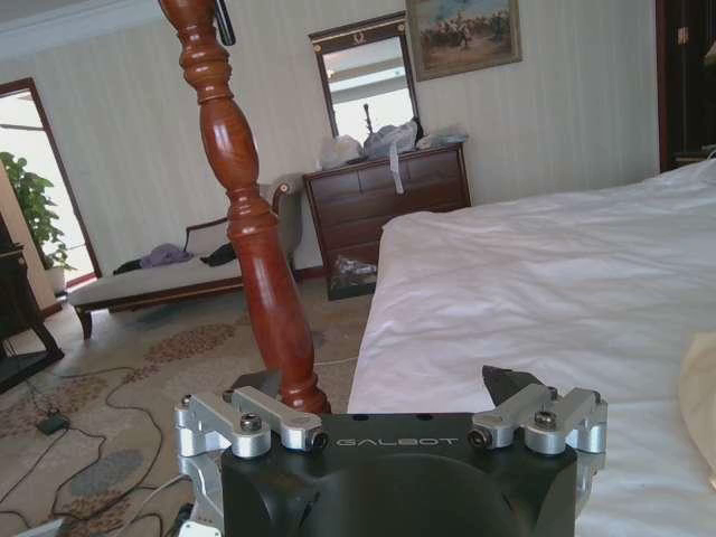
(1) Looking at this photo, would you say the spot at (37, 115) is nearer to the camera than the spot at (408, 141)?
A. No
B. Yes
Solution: A
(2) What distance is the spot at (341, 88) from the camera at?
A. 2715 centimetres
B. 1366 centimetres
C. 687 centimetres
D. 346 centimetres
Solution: D
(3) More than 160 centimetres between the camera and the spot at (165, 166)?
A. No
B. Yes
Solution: B
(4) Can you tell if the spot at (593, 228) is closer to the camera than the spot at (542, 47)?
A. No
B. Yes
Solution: B
